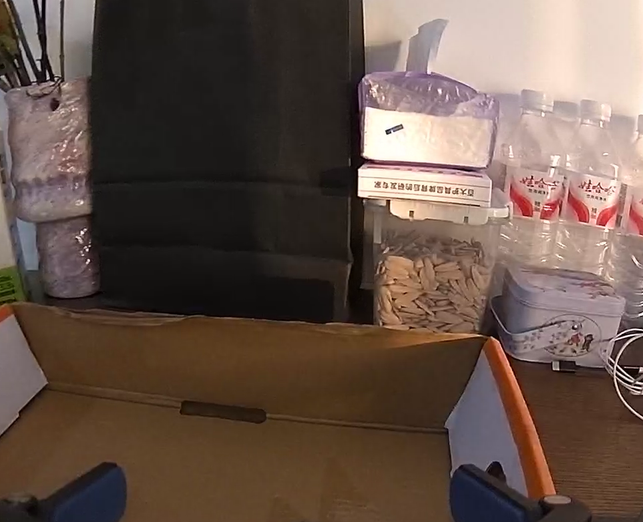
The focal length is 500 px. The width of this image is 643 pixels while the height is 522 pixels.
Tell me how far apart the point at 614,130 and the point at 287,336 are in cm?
39.3

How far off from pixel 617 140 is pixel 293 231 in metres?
0.338

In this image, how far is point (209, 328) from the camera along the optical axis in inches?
11.53

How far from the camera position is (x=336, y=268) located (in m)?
0.423

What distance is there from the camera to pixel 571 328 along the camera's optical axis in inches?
14.87

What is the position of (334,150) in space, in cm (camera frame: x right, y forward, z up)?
(1.1, 39.5, 9.0)

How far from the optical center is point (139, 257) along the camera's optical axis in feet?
1.527

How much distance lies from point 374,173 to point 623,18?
0.348 metres

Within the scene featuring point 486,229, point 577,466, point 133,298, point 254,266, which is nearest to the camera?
point 577,466

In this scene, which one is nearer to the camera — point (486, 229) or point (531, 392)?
point (531, 392)

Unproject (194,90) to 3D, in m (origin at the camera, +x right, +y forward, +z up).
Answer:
(-0.108, 0.411, 0.154)

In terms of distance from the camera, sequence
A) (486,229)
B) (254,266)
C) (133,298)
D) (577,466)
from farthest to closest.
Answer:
(133,298) > (254,266) > (486,229) > (577,466)

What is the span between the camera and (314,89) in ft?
1.267

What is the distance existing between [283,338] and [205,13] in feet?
0.973

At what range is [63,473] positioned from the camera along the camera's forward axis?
0.244 m

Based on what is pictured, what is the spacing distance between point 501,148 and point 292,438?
0.334 m

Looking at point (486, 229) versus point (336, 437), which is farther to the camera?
point (486, 229)

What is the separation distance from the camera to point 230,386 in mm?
304

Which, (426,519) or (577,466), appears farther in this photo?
(577,466)

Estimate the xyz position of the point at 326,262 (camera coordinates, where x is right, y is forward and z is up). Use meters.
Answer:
(0.004, 0.425, -0.001)

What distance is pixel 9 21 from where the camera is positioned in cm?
37.3

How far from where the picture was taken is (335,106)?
38.4 cm

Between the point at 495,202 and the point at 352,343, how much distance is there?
198 millimetres
